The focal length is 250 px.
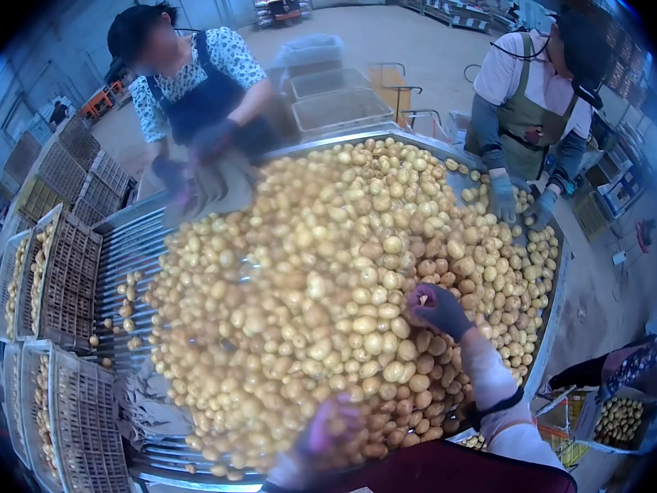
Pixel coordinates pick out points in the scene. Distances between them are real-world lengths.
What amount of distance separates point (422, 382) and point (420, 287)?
0.21 m

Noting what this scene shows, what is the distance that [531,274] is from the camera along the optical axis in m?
0.55

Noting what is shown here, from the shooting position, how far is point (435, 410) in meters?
0.44

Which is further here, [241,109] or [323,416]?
[241,109]

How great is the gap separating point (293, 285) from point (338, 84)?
143.3 cm

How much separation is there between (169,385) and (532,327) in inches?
39.78

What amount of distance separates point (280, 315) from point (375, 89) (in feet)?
4.44

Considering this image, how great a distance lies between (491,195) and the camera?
25.89 inches

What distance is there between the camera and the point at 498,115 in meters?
0.57

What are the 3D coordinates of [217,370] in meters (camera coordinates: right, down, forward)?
(-0.267, 0.298, 0.513)

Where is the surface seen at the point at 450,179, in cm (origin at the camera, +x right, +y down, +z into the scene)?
(41.5, -23.0, 76.4)

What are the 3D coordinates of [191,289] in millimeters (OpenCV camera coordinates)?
(-398, 124, 647)

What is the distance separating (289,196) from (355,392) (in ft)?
1.80

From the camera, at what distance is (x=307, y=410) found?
1.360 feet

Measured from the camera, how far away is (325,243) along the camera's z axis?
24.66 inches

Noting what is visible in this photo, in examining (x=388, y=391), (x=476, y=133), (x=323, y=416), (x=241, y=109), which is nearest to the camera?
(x=323, y=416)

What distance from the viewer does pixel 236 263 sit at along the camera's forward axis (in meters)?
0.65

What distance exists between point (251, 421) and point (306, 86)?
177.8 cm

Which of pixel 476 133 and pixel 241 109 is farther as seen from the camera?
pixel 476 133

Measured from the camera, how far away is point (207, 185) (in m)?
0.64

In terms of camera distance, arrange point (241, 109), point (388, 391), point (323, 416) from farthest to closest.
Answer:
point (241, 109), point (388, 391), point (323, 416)

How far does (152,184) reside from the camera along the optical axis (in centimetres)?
162.4

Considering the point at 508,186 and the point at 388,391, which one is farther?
the point at 508,186
